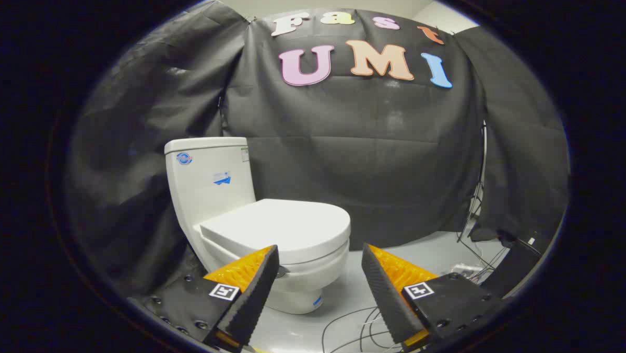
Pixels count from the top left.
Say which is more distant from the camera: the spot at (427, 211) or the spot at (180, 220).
spot at (427, 211)
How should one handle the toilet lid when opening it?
Lift gently by its front edge.
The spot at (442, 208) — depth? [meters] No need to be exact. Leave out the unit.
0.71
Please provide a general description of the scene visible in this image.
A white toilet with its lid closed stands on a pale floor in front of dark drapes. Colourful letters are mounted on the backdrop above it, and some cables lie on the floor. The two jaws of a gripper, with orange and black parts, extend into view from the bottom.
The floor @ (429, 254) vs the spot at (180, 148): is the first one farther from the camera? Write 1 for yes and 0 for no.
1
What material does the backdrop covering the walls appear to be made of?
Dark fabric or sheeting
